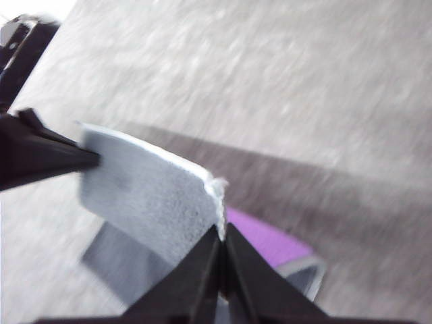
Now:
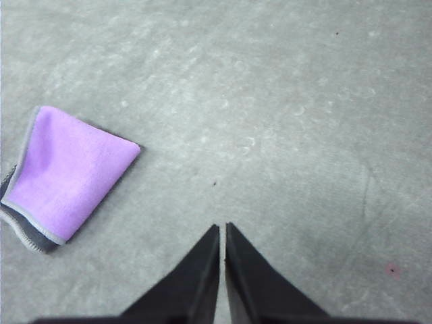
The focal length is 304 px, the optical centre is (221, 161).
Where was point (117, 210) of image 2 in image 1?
hidden
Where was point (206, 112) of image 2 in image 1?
[261, 125]
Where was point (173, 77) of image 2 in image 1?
[216, 88]
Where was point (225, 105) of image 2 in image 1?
[285, 110]
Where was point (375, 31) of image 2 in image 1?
out of view
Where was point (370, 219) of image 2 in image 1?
out of view
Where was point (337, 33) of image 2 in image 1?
out of view
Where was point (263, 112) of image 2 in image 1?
[339, 108]
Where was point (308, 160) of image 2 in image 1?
out of view
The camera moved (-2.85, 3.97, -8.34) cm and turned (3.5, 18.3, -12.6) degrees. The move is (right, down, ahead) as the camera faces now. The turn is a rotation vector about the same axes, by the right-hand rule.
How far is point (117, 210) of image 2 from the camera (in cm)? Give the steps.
In image 1: hidden, so can't triangulate
Depth by eye ≈ 29.9 cm
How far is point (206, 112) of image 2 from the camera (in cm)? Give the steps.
In image 1: (261, 125)
Lens distortion: small
Corrected for the turn = (261, 125) rotated by (-3.5, -18.3, 12.6) degrees = (169, 142)
Parallax in x = 169 − 206 = -37 px
Pixels from centre = 169 − 221 = -52 px
Depth = (focal length × move right − pixels from centre × move ahead) / parallax = (304 × (-2.85) − (-52) × (-8.34)) / (-37) = (-866.4 − 433.68) / (-37) = -1300.08 / (-37) = 35.1 cm
